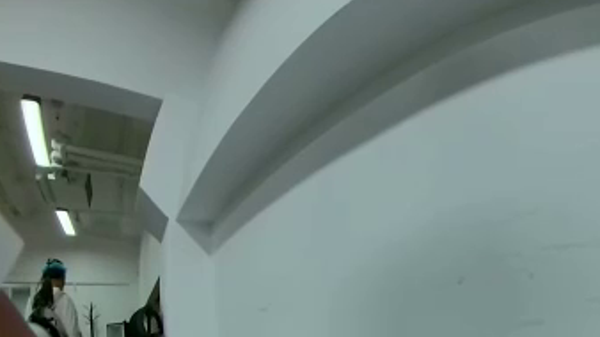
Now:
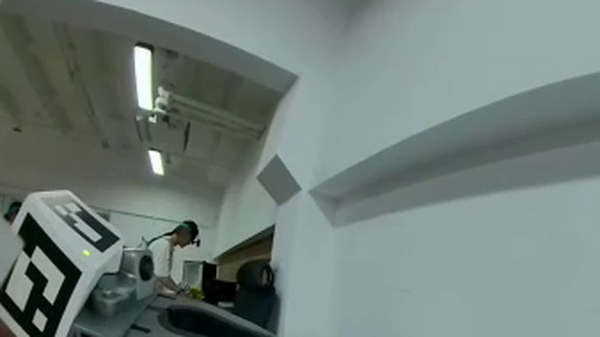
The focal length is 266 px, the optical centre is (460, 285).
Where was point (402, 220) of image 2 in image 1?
[254, 229]
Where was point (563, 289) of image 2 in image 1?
[407, 264]
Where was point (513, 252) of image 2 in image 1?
[348, 232]
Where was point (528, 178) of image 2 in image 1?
[356, 136]
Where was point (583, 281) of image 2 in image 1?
[428, 245]
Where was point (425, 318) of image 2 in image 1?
out of view
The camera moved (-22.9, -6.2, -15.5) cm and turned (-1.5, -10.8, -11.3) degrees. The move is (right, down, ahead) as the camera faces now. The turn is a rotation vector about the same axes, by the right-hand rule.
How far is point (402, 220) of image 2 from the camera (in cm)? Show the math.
Same point in image 1: (254, 229)
Lens distortion: too large to triangulate
Estimated depth ≈ 93.3 cm
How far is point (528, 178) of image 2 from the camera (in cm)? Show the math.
Same point in image 1: (356, 136)
Lens distortion: too large to triangulate
Estimated depth ≈ 65.2 cm
